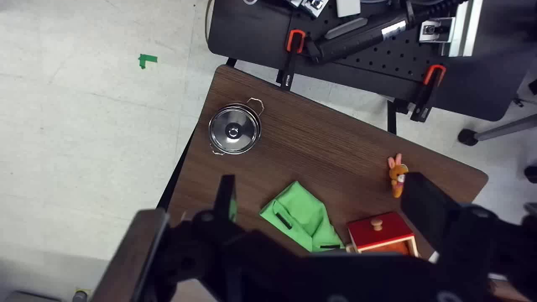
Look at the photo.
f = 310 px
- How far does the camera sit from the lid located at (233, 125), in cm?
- ~57.7 cm
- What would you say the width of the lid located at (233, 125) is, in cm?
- ~9.8 cm
